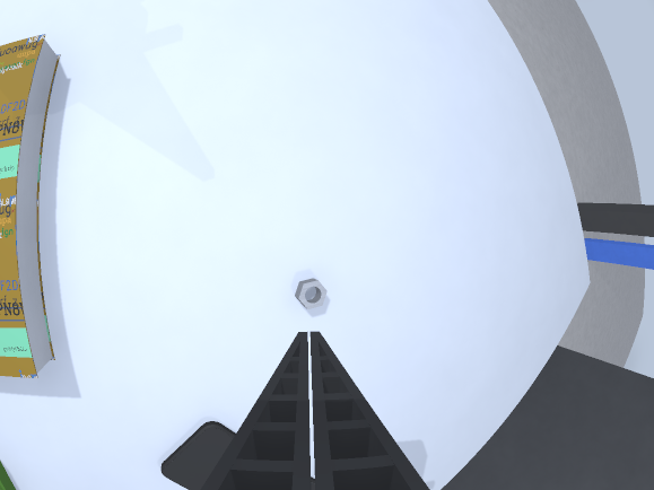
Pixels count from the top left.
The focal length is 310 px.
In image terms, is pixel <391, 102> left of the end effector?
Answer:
No.
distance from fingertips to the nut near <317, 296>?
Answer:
That's about 10.9 centimeters.
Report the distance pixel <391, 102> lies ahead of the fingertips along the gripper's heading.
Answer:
That'd be 14.5 centimeters.
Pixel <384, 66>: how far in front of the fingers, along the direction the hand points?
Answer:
It's 14.6 centimeters.
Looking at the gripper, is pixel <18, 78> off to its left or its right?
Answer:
Left, as far as I can tell.
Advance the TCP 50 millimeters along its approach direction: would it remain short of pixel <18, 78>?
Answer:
No.
